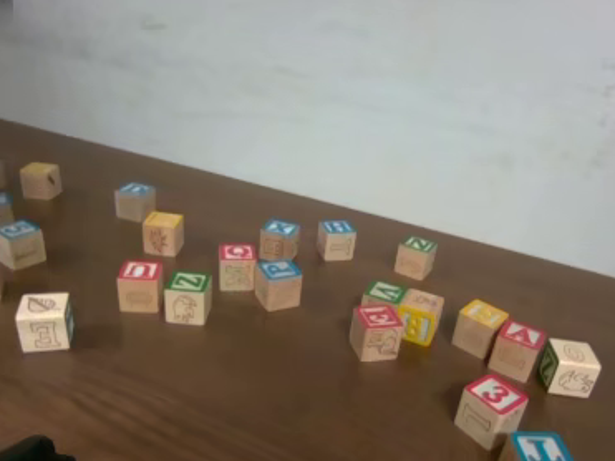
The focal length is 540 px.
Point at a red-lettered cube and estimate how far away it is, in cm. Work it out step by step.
Pixel: (377, 330)
Endpoints: (377, 305), (377, 360)
Apparent size = 360 - 305 = 55 px
Actual size ≈ 4.1 cm
Distance = focal length * actual size / apparent size = 540 * 4.1 / 55 = 40.3 cm
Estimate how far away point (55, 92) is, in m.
0.769
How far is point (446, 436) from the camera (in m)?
0.345
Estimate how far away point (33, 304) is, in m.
0.368
